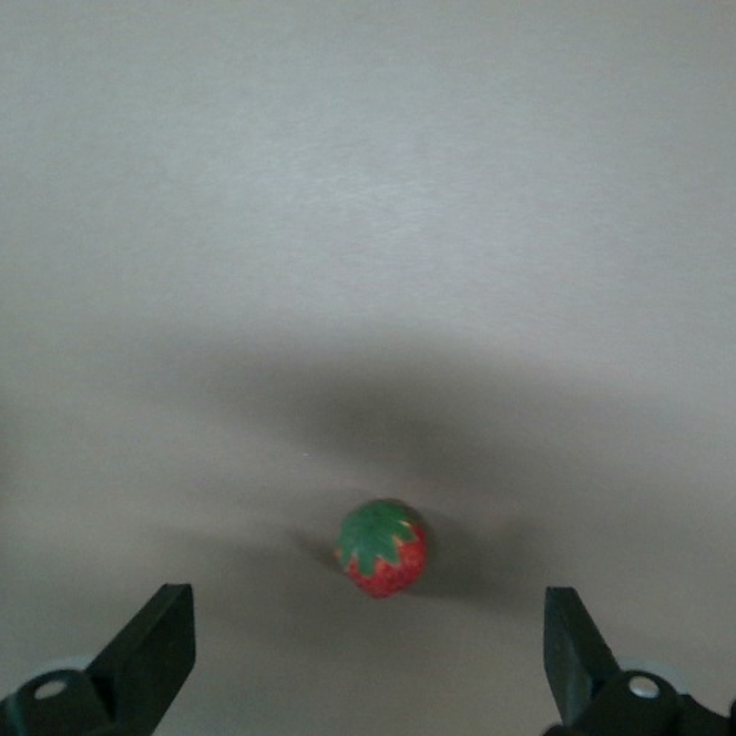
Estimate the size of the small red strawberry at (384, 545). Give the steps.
True size ≈ 3.2 cm
Edge pixels: (341, 568), (424, 526)
Size in the image = √((424 - 341)² + (568 - 526)²) = 93 px
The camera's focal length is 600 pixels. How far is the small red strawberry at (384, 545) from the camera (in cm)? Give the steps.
Distance = focal length · true size / size in the image = 600 · 3.2 / 93 = 20.6 cm
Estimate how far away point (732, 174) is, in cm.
20.7
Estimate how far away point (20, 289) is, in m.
0.212
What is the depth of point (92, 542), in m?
0.226
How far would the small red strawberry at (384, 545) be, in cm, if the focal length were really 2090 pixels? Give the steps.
Distance = focal length · true size / size in the image = 2090 · 3.2 / 93 = 71.9 cm
